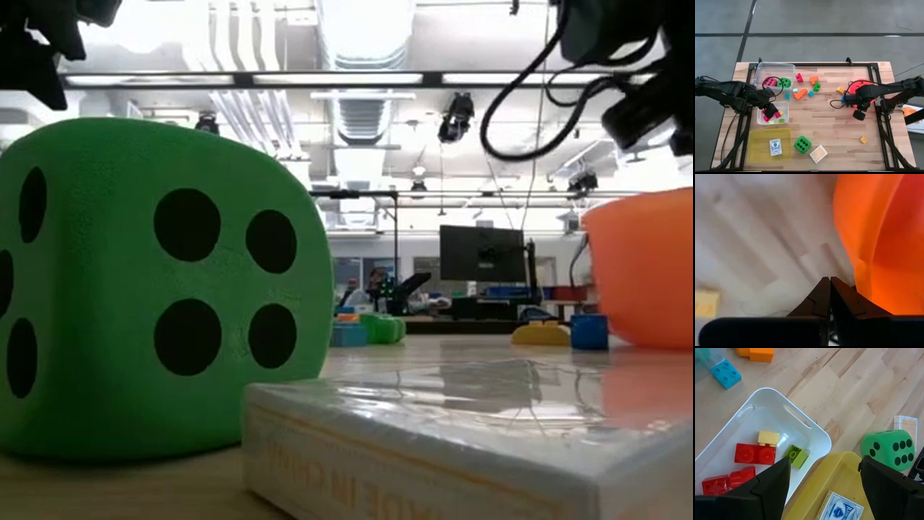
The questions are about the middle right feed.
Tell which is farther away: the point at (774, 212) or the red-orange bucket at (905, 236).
the red-orange bucket at (905, 236)
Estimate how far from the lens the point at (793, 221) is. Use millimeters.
190 millimeters
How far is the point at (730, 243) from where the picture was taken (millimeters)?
197 millimeters
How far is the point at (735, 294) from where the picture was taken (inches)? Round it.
9 inches
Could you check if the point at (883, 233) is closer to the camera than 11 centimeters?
nope
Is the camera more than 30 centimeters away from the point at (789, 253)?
nope
